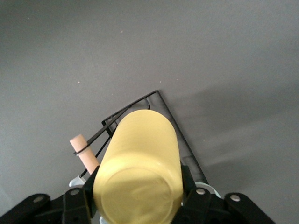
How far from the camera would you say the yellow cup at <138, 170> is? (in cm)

11.6

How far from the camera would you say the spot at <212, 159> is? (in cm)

35.4

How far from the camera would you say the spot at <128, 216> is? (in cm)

12.4

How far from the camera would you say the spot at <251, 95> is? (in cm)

30.9

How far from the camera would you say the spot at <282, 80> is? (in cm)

29.5

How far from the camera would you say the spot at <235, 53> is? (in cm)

29.6

